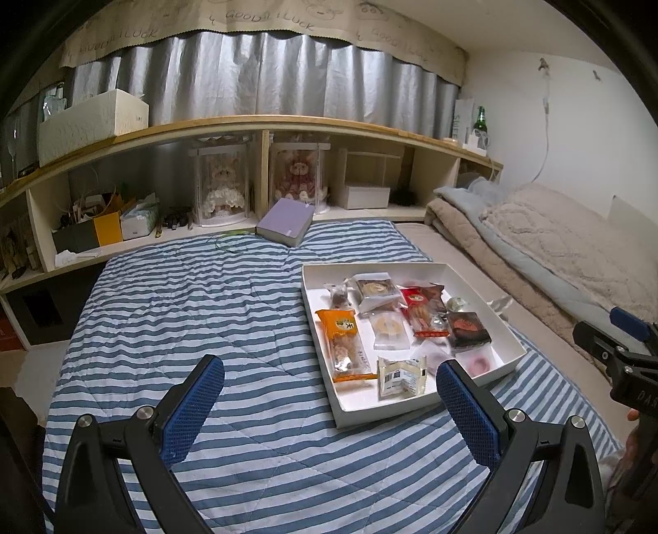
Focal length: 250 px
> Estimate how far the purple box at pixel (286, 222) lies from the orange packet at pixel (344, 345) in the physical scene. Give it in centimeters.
Approx. 36 centimeters.
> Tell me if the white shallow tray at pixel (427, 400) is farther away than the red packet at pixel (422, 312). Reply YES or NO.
NO.
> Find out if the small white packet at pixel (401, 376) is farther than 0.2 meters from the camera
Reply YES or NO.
YES.
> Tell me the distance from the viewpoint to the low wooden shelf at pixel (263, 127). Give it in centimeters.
Approx. 50 centimeters.
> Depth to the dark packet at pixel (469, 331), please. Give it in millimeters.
Approx. 365 millimeters.
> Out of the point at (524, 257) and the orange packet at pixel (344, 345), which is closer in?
The orange packet at pixel (344, 345).
